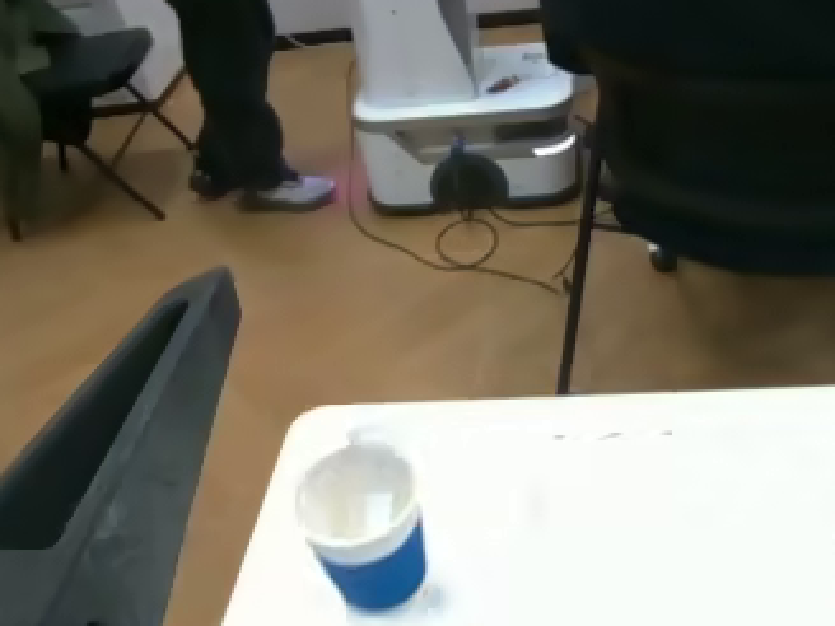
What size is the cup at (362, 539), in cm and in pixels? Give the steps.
Real size ~ 10.2 cm
Opposite edges: (347, 447), (374, 610)
Apparent size = sqrt((374 - 347)**2 + (610 - 447)**2) = 165 px
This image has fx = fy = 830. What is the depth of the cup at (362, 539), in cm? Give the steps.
Depth = focal length * real size / apparent size = 830 * 10.2 / 165 = 51.3 cm
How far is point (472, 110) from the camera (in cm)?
202.9
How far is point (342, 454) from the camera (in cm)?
51.1
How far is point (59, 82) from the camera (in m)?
2.202
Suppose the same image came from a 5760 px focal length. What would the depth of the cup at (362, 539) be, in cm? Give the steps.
Depth = focal length * real size / apparent size = 5760 * 10.2 / 165 = 356.1 cm
